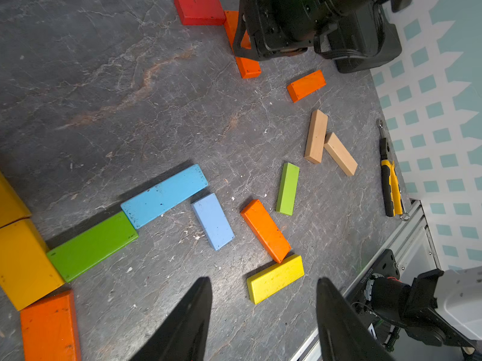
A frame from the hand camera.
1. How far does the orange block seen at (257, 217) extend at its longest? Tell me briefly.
9cm end to end.
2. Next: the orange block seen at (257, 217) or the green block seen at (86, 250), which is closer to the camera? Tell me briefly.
The nearer one is the green block.
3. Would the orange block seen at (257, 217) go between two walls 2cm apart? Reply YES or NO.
NO
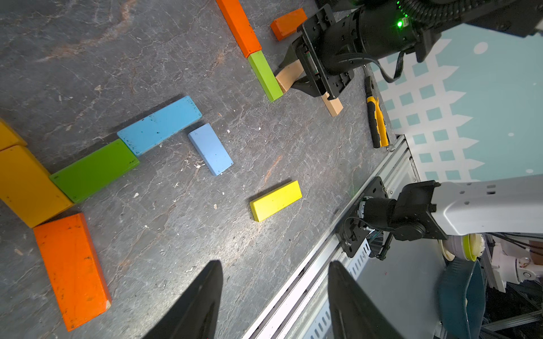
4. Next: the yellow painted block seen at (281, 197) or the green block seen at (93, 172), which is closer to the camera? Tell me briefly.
The nearer one is the green block.
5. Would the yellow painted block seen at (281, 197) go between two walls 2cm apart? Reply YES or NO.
NO
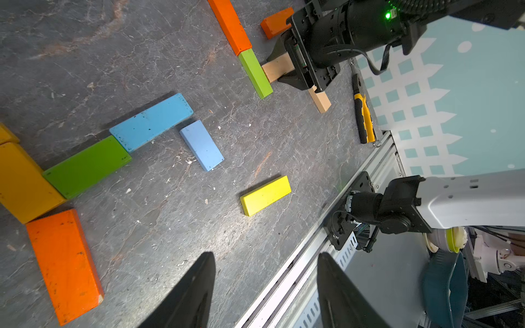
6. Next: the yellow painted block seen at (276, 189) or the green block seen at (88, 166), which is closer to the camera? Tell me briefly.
The nearer one is the green block.
